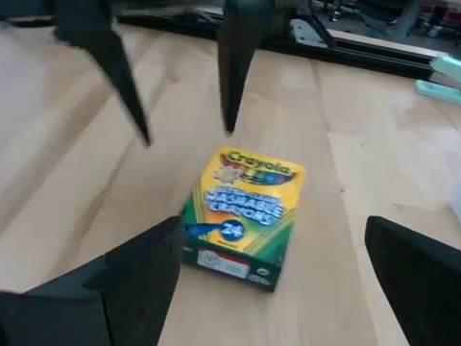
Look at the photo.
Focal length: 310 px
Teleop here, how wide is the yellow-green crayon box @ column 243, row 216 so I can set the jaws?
About 6.9 cm.
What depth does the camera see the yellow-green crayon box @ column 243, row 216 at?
19.6 cm, roughly.
